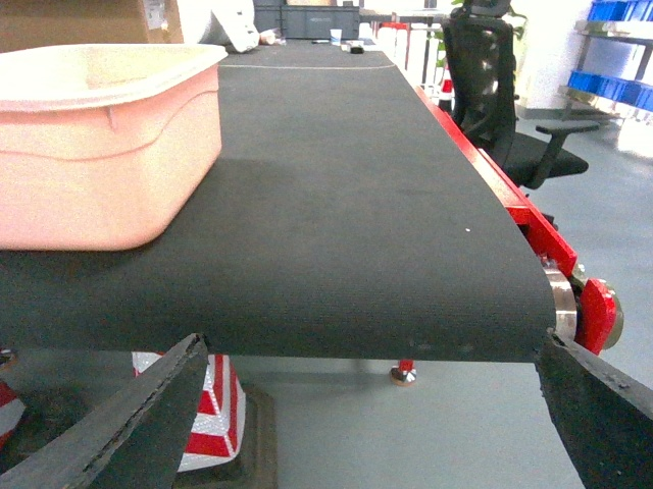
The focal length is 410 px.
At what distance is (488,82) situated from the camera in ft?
5.151

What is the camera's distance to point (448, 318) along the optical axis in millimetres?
341

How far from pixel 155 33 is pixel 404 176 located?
1.050 m

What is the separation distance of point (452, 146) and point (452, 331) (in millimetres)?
439

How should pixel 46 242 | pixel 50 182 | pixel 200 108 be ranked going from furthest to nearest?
pixel 200 108 > pixel 46 242 > pixel 50 182

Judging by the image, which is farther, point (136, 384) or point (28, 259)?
point (28, 259)

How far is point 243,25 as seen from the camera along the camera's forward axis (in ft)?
6.400

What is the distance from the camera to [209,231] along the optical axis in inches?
16.22

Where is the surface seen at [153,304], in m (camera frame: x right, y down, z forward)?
(-0.150, 0.042, 0.340)

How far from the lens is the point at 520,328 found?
339mm

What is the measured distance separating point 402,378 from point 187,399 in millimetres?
1249

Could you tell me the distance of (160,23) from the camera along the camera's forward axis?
4.017 feet

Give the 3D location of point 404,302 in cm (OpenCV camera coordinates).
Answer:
(5.9, 4.0, 34.3)

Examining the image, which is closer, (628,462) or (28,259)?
(628,462)

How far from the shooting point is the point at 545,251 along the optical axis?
0.434m

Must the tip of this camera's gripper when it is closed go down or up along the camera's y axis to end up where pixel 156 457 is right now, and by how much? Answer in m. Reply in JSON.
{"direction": "down", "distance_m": 0.018}

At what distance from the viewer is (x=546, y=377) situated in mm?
96

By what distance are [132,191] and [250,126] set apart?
48.6 centimetres

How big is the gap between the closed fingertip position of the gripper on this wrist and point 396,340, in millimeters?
250

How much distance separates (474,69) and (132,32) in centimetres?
123.0

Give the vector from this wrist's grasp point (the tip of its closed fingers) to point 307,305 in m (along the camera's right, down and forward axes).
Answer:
(-0.031, 0.020, 0.239)

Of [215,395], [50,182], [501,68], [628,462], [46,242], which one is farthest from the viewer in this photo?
[501,68]

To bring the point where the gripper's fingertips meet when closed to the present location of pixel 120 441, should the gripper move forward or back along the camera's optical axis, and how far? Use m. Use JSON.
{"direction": "back", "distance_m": 0.031}

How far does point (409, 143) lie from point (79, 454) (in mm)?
693

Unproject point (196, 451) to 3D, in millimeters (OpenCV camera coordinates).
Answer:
(-304, 439, 903)

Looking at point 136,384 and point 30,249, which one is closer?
point 136,384

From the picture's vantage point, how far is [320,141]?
70.7 centimetres
